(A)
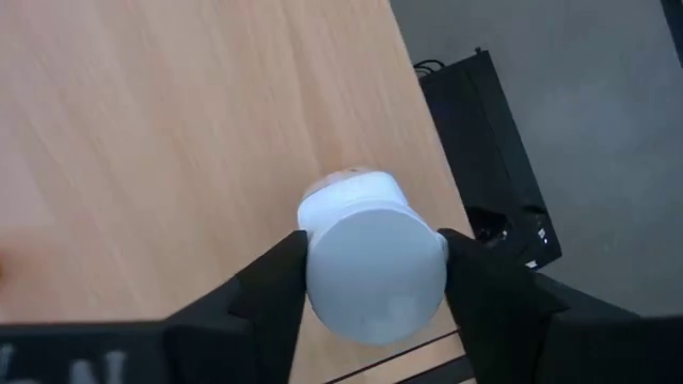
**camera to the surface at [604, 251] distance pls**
About 111.1 cm from the camera.

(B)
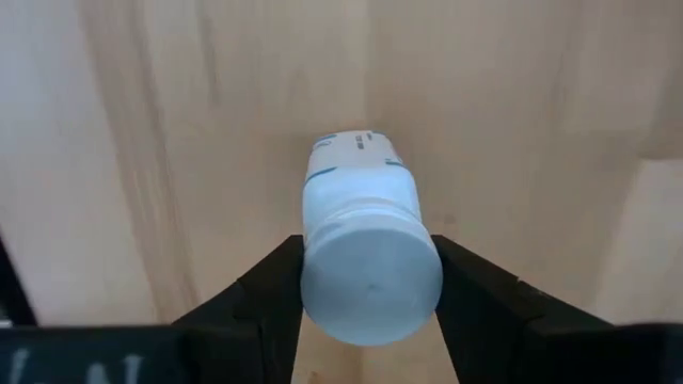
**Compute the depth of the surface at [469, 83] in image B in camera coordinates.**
15.8 cm or so.

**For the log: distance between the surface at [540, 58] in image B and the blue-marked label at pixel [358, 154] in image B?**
Looks like 10.1 cm.

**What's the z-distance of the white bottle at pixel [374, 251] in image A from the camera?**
I'd say 9.2 cm.

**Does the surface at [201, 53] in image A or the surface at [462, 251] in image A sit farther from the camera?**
The surface at [201, 53] in image A, I'd say.

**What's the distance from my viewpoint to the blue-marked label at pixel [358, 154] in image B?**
About 12.4 cm from the camera.

